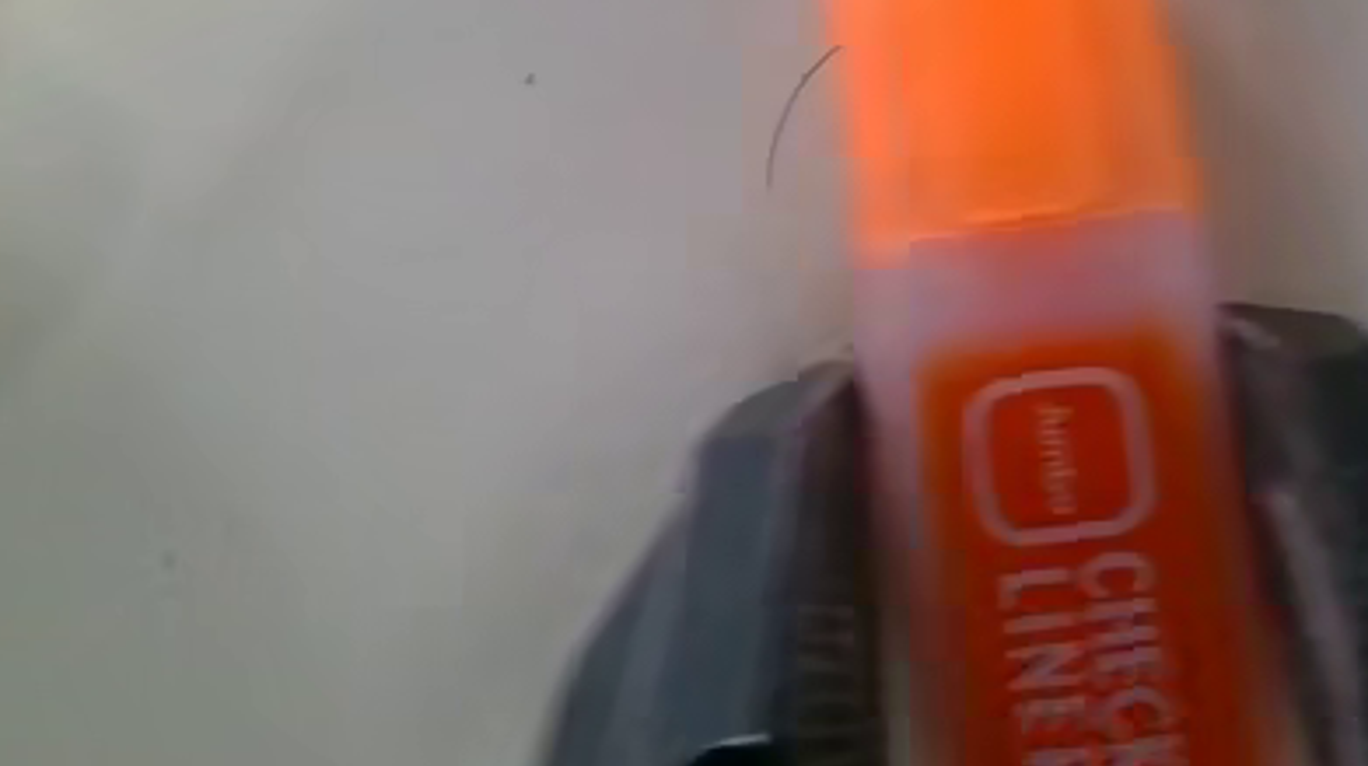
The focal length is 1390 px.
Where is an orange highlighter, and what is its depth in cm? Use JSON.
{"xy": [1086, 641], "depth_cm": 8.6}
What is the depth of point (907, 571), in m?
0.090
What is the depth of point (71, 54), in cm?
11.6
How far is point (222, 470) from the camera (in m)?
0.106
